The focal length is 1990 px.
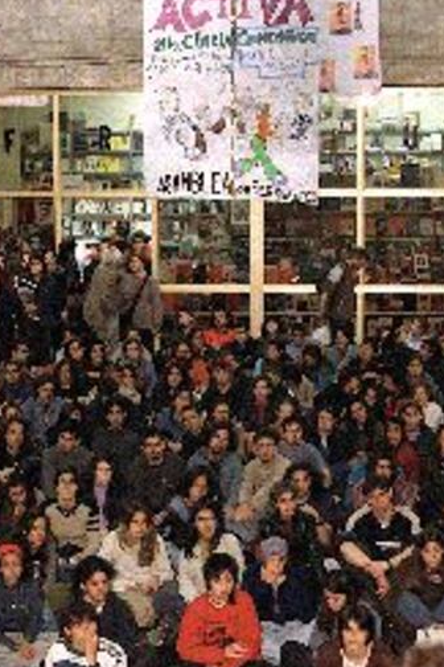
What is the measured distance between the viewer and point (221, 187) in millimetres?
18464

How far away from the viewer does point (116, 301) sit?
57.8 feet

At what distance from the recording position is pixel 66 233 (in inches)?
805

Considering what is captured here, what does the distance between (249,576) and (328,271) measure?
27.7 feet

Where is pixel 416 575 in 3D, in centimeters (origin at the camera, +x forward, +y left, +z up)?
(1137, -112, -138)

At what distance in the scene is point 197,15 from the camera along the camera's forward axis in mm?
18086

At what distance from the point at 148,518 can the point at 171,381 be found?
3.88 m

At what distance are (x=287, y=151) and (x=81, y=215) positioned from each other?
9.89 ft

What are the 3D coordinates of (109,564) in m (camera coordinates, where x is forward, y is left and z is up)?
(10.54, 0.60, -1.22)

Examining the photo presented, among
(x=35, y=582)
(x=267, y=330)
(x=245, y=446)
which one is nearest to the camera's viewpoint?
(x=35, y=582)

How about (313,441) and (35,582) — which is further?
(313,441)

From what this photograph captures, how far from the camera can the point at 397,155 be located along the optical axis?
66.7ft

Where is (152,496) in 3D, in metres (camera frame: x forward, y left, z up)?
(13.50, 0.47, -1.11)

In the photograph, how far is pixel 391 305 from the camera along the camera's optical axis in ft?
66.3

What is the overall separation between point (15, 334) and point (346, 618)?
8558 millimetres

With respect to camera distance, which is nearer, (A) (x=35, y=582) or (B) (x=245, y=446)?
(A) (x=35, y=582)

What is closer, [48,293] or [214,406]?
[214,406]

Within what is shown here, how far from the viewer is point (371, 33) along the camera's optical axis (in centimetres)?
1823

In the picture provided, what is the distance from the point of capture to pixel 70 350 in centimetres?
1632

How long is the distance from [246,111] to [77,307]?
242cm

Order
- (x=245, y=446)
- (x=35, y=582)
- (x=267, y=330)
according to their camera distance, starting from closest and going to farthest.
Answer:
(x=35, y=582), (x=245, y=446), (x=267, y=330)

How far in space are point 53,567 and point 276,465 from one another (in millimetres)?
2017

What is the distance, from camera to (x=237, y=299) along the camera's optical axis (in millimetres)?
20299
